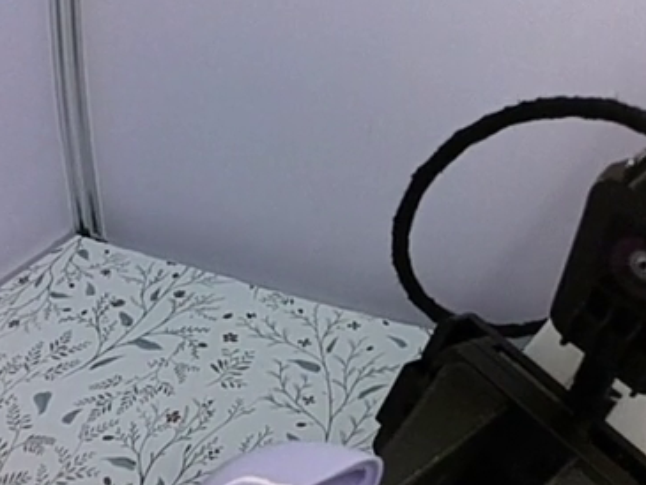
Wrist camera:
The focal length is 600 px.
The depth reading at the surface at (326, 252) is 73.9 centimetres.
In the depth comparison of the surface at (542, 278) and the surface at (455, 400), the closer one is the surface at (455, 400).
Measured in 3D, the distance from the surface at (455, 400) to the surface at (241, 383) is 44.6 centimetres.
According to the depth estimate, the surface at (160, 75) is 72.4 centimetres from the camera.
